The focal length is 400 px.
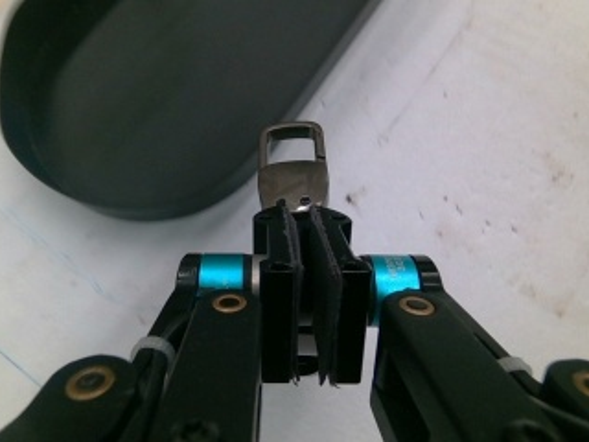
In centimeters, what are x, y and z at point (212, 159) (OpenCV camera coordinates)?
(-4.5, -3.4, 21.4)

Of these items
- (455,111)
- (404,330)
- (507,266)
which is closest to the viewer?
(404,330)

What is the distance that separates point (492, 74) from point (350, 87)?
0.278 ft

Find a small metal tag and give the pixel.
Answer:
[289,170]

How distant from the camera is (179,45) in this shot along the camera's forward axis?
22.9cm

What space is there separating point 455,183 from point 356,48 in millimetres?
98

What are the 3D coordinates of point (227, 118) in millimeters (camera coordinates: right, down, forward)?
(-38, -57, 221)

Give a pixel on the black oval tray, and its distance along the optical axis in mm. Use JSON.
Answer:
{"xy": [148, 94], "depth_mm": 220}

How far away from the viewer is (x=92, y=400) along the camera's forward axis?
47 mm

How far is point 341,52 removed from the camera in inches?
8.87

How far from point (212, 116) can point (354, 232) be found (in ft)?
0.33

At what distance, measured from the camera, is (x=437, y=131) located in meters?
0.23

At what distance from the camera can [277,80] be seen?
229 mm

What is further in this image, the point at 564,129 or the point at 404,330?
the point at 564,129

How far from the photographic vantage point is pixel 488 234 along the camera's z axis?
21.9 cm

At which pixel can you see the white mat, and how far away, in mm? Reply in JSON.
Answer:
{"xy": [516, 139], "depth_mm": 235}

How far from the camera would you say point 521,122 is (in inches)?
9.36

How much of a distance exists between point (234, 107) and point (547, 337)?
0.20m

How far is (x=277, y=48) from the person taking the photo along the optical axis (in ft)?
0.77
